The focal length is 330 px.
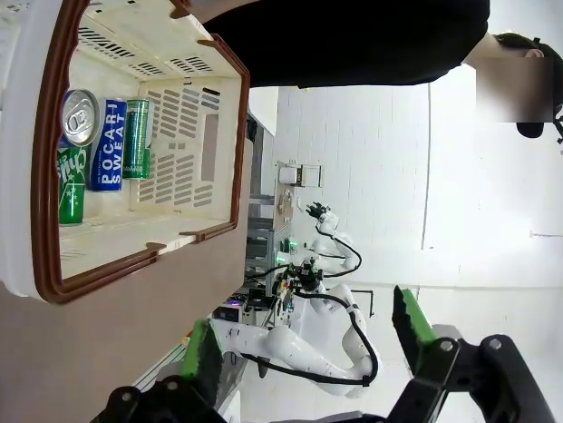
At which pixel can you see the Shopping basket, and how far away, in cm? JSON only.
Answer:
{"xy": [230, 129], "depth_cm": 51.0}

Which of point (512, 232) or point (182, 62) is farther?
point (512, 232)

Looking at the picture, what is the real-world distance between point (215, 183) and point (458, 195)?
3520 millimetres

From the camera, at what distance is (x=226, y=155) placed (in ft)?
1.692

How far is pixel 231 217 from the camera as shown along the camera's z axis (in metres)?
0.525

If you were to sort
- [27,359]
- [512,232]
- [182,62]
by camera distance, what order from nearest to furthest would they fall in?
1. [27,359]
2. [182,62]
3. [512,232]

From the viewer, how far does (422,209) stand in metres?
3.450

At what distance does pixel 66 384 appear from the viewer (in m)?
0.362

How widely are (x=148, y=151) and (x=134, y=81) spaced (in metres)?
0.126

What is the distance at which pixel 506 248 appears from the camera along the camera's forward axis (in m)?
3.243

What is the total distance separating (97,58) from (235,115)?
235 millimetres

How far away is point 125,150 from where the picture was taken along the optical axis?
48.8cm

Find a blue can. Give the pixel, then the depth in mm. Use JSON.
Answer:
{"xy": [107, 145], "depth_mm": 425}

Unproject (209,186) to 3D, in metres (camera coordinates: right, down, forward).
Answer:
(-0.116, -0.041, 0.526)

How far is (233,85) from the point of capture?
494 millimetres

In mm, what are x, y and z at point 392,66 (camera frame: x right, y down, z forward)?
(265, -346, 707)

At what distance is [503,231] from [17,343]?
163.58 inches

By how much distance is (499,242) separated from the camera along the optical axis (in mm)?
3257

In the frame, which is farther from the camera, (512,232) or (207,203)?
(512,232)

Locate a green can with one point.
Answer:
(72, 179)
